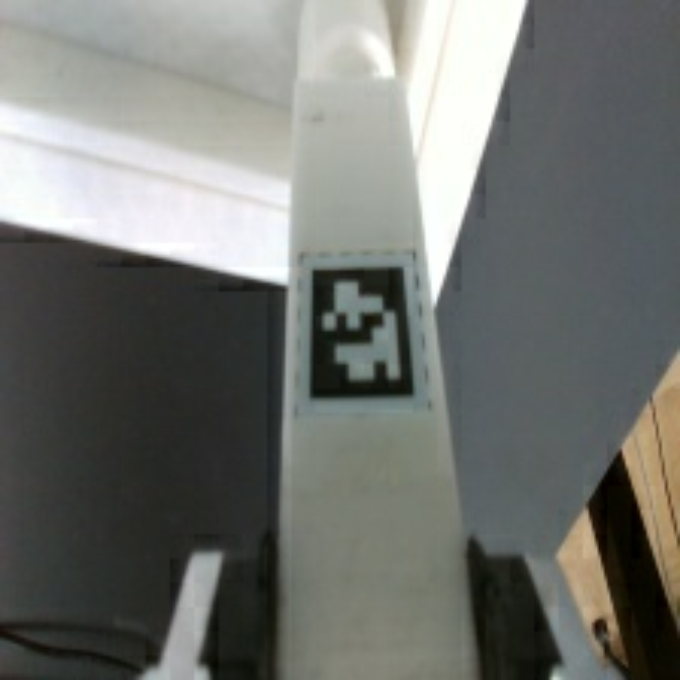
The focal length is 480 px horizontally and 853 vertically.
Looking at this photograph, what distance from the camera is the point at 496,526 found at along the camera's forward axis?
0.325 m

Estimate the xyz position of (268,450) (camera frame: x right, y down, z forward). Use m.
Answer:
(-0.044, 0.038, 0.277)

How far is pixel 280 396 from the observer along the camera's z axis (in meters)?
0.258

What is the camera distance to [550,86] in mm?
190

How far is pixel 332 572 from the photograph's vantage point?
0.076m

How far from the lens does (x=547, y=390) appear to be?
0.879 ft

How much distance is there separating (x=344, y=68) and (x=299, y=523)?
0.100 m

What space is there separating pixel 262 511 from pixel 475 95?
8.00 inches

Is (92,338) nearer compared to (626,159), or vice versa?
(626,159)

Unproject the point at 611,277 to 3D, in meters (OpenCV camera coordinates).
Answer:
(0.130, -0.016, 0.234)

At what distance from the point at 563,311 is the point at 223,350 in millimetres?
172

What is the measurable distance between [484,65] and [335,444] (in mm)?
103

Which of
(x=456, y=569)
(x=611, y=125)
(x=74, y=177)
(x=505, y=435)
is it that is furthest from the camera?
(x=505, y=435)

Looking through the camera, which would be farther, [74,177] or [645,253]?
[645,253]

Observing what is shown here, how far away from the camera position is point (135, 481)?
0.281 metres

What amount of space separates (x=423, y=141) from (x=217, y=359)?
0.422 feet

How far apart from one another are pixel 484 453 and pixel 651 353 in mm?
93

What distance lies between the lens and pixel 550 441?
28.8cm

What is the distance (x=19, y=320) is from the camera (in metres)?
0.225

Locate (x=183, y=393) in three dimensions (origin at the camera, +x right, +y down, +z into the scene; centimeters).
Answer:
(-8.5, 1.7, 25.2)

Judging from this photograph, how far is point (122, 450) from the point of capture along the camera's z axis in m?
0.269

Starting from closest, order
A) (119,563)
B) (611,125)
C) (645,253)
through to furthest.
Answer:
(611,125) < (645,253) < (119,563)

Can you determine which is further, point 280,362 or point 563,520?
point 563,520
